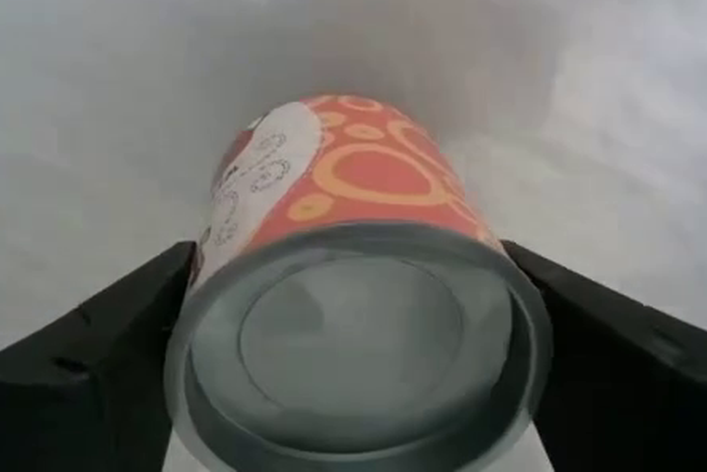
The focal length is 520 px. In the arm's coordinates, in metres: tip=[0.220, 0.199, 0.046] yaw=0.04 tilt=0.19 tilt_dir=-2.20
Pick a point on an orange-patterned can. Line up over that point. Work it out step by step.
Orange-patterned can: at (352, 295)
Spot straight below the gripper: (358, 272)
Error right in the image ≈ 0.000 m
Error up in the image ≈ 0.013 m (measured in the arm's xy plane; from this camera angle, the point appears below the landing spot)
Image right, in the arm's axes = (cos(yaw), sin(yaw)) = (cos(0.04), sin(0.04)) = (0.999, 0.040)
Image up, in the arm's axes = (-sin(yaw), cos(yaw)) = (-0.040, 0.999)
Move = error right · image right + error up · image up = 0.000 · (0.999, 0.040) + 0.013 · (-0.040, 0.999) = (-0.001, 0.013) m
Target = tip + move = (0.220, 0.199) + (-0.001, 0.013) = (0.219, 0.212) m
Distance to move = √((-0.001)² + 0.013²) = 0.013 m
Lined up already (within 0.02 m)? 0.013 < 0.02, so yes
